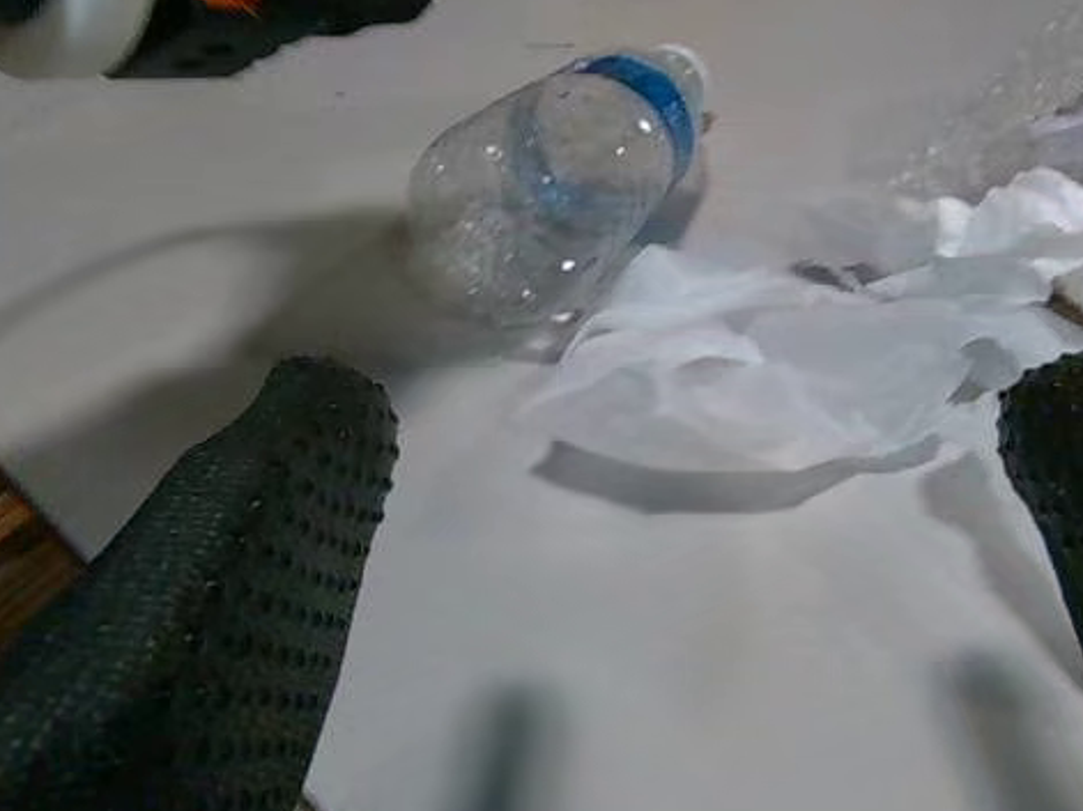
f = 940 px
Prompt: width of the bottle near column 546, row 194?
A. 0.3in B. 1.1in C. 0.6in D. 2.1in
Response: D

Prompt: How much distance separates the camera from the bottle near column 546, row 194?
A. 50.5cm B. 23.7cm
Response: B

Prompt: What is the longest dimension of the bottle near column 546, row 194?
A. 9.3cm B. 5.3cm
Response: A

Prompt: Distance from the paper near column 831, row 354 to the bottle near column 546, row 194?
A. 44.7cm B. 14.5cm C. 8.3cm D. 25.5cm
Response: C

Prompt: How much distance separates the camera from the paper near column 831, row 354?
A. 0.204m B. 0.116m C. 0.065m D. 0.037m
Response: A

